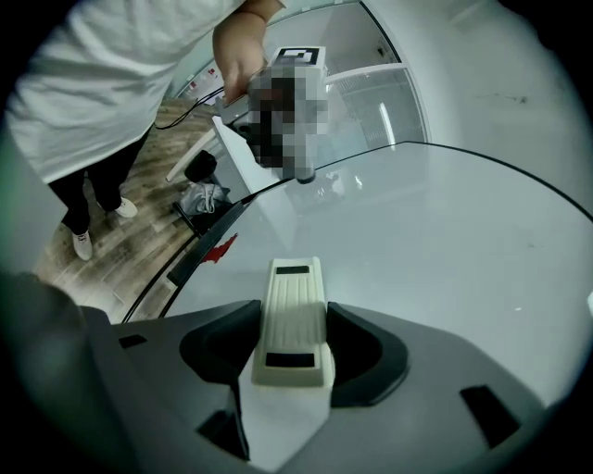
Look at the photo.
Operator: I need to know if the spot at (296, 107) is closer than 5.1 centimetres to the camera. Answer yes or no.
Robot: no
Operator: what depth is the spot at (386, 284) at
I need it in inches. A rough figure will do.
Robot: Approximately 5 inches.
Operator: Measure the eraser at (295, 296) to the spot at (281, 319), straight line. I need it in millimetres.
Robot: Close to 19 millimetres.
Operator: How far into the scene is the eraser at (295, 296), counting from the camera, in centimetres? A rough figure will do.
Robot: About 10 centimetres from the camera.
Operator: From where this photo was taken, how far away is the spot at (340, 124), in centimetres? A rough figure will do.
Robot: Looks like 109 centimetres.
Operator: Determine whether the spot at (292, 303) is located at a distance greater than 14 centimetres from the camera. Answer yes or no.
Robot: no
